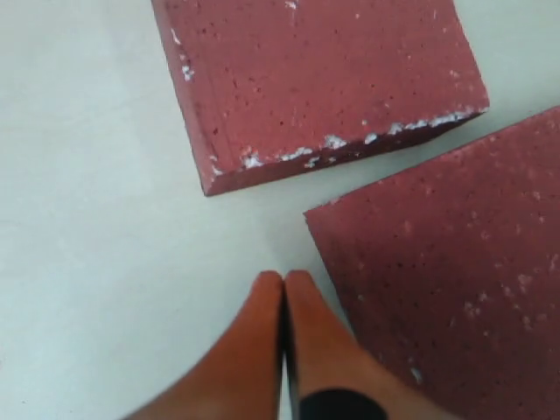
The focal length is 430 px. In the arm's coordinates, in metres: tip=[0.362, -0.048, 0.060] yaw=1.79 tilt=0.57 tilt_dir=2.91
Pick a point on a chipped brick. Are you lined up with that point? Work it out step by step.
Chipped brick: at (324, 79)
Going straight down, the gripper lands at: (236, 285)
Offset right in the image ≈ 0.024 m
Offset up in the image ≈ 0.082 m
Image right, in the arm's axes = (cos(yaw), sin(yaw)) = (cos(1.79), sin(1.79)) = (-0.217, 0.976)
Image up, in the arm's axes = (-sin(yaw), cos(yaw)) = (-0.976, -0.217)
Move = offset right · image right + offset up · image up = 0.024 · (-0.217, 0.976) + 0.082 · (-0.976, -0.217) = (-0.085, 0.006) m
Goal = tip + move = (0.362, -0.048) + (-0.085, 0.006) = (0.277, -0.042) m
Length of the move = √((-0.085)² + 0.006²) = 0.085 m
Lined up (within 0.02 m)? 0.085 ≥ 0.02, so no
